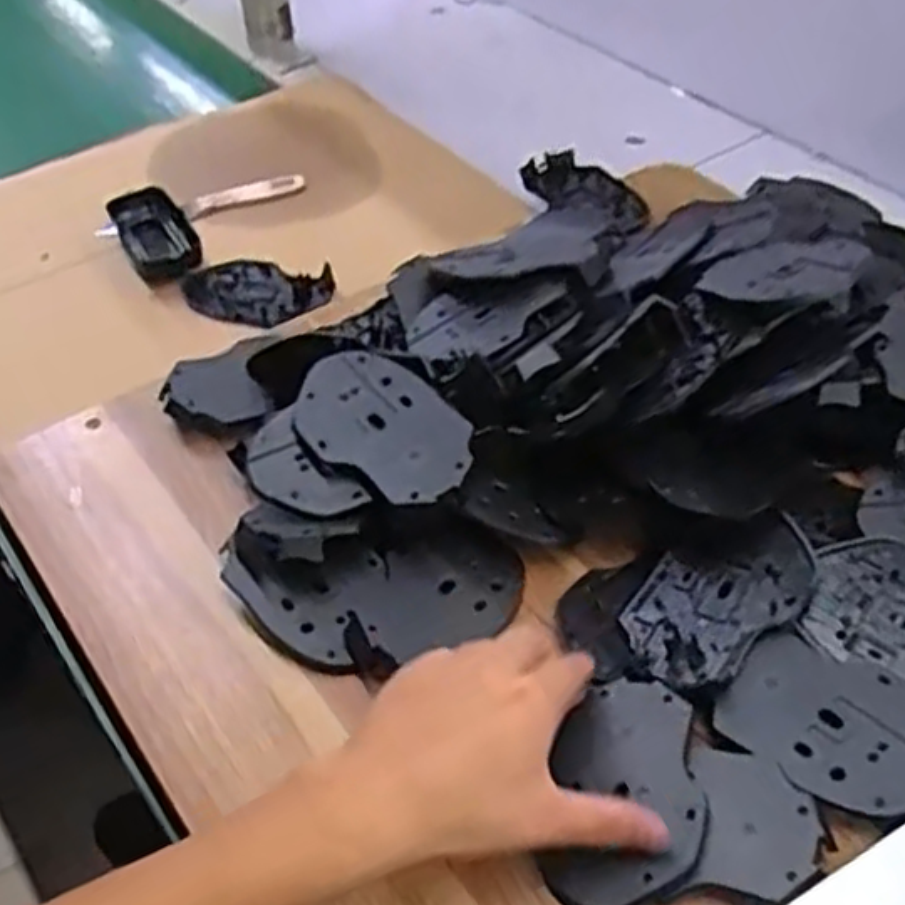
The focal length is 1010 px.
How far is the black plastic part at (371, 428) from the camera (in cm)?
55.4
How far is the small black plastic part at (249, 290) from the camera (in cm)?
77.8
